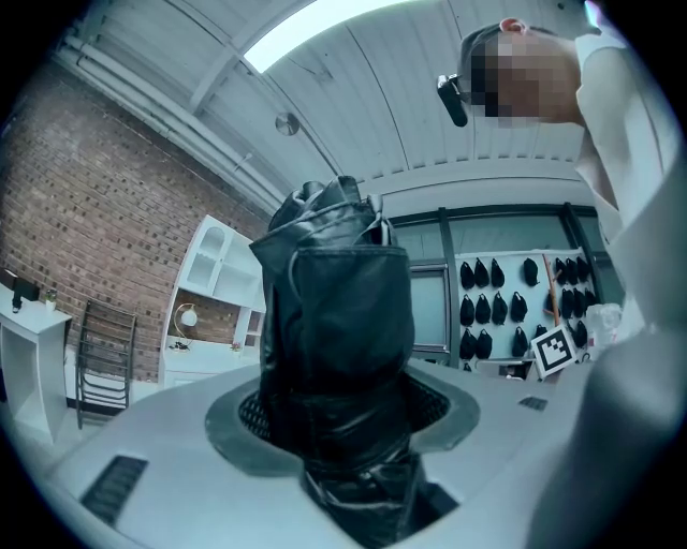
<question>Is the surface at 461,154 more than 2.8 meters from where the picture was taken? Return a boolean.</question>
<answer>false</answer>
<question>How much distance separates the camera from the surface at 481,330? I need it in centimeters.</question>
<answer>115.2 centimeters</answer>
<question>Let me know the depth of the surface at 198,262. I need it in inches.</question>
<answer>42.7 inches</answer>
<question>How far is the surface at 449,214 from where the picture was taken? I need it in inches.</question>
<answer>63.8 inches</answer>
